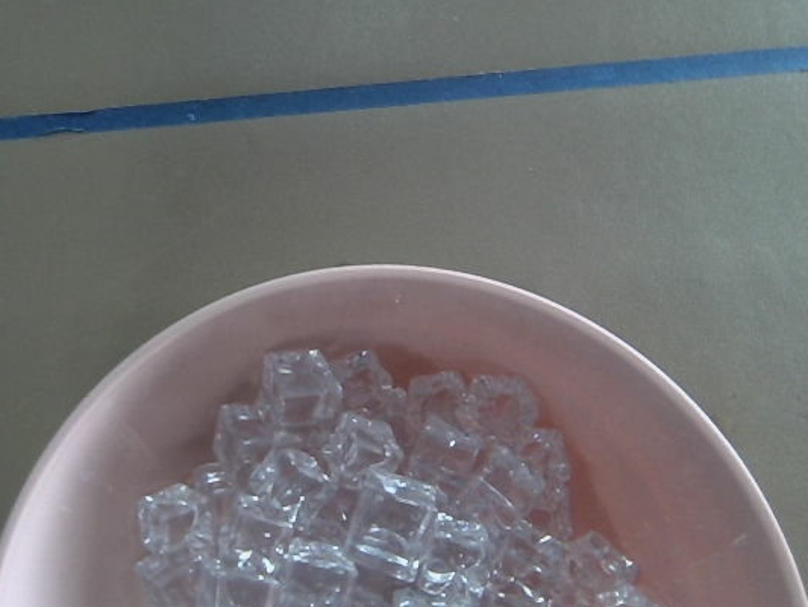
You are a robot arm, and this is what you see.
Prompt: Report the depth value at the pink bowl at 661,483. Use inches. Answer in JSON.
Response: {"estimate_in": 7.8}

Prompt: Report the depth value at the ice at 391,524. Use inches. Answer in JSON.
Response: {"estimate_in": 8.8}

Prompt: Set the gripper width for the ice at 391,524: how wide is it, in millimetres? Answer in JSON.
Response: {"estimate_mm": 25}

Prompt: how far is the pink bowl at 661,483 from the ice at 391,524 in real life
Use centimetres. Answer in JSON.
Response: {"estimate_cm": 8.1}

